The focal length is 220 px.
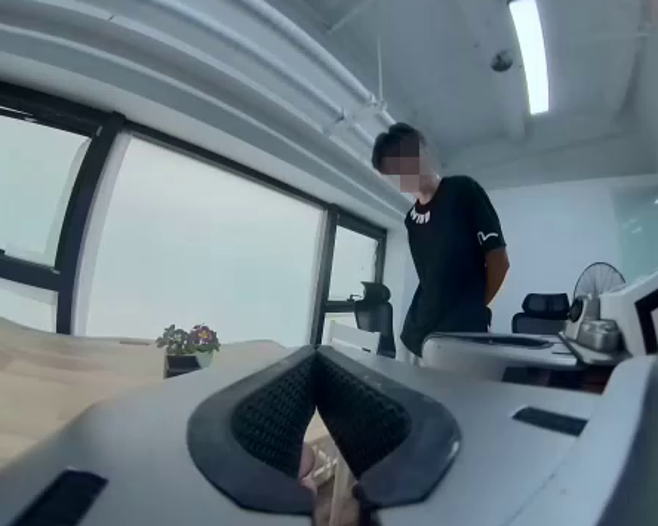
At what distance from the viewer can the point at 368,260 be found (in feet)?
7.909

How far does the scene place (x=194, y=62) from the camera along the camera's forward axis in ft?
2.309

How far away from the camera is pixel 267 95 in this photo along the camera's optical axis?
0.927 metres

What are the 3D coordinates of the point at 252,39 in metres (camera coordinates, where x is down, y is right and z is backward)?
(-0.879, -0.286, -0.595)

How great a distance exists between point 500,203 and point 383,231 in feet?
5.368

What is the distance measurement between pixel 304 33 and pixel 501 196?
296.1 cm

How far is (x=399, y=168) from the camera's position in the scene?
2.555 ft

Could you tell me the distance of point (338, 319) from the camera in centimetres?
207.3

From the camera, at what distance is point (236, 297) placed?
138.6cm

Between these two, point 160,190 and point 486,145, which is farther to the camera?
point 486,145

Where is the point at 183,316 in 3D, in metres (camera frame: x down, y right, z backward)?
(0.330, -0.843, -1.143)

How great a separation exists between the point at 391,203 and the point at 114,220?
219.4cm

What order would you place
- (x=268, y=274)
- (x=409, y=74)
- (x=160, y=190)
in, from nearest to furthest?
1. (x=160, y=190)
2. (x=268, y=274)
3. (x=409, y=74)

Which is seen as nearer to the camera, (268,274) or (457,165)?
(268,274)

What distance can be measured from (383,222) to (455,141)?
1872mm

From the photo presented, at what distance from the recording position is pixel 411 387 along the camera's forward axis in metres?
0.069

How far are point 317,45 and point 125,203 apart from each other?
1.228 m

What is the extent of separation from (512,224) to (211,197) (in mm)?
3210

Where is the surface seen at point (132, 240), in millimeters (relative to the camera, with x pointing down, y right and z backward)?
(-96, -1040, -930)

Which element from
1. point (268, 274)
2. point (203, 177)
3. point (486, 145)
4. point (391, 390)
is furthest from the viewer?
point (486, 145)

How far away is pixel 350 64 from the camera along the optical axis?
159.6 cm

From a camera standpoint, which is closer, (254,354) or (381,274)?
(254,354)

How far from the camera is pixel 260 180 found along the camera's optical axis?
141.4cm
